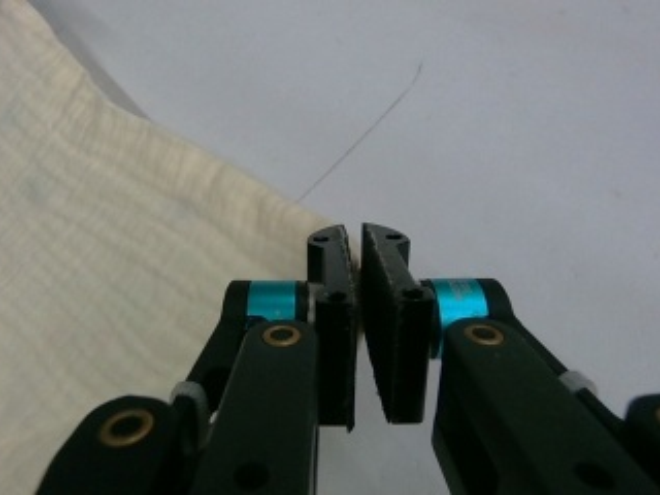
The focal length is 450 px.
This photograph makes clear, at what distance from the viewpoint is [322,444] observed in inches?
5.03

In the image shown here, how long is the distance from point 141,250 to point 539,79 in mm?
167

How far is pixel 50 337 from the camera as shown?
15.5 cm

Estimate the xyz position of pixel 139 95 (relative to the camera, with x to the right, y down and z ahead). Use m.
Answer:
(-0.090, -0.072, 0.206)

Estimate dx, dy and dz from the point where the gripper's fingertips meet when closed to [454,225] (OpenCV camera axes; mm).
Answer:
(39, -14, 41)

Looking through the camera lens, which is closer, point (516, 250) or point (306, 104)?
point (516, 250)

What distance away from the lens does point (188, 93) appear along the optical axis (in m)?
0.202

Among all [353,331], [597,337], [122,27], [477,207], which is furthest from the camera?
[122,27]

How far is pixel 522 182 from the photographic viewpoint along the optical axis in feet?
0.519

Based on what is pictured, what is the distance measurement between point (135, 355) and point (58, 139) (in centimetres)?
11.8

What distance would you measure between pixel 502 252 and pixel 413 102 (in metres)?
0.072

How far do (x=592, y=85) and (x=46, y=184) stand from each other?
22.6cm

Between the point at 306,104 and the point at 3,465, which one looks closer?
the point at 3,465

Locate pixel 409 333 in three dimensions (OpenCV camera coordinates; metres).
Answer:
(0.014, 0.015, 0.079)

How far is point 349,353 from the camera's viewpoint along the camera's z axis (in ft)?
0.261

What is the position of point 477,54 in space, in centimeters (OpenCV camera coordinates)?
(6.1, -8.0, 18.8)

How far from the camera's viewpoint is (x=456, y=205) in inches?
6.20

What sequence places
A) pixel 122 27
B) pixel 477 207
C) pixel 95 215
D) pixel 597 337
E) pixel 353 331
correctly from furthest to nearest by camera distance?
pixel 122 27 → pixel 95 215 → pixel 477 207 → pixel 597 337 → pixel 353 331

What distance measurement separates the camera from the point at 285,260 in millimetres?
159

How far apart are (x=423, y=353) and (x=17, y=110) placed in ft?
0.772

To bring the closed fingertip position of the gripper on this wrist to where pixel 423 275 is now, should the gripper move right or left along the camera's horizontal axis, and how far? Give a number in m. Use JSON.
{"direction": "right", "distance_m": 0.027}

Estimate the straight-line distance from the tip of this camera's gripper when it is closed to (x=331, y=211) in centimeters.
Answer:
5.4

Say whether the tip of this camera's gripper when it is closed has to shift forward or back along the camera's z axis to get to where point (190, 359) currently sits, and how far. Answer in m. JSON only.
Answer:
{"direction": "forward", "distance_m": 0.028}

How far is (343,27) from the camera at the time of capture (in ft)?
0.681

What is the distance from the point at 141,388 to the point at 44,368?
40 millimetres

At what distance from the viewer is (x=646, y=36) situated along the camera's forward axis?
0.592 ft
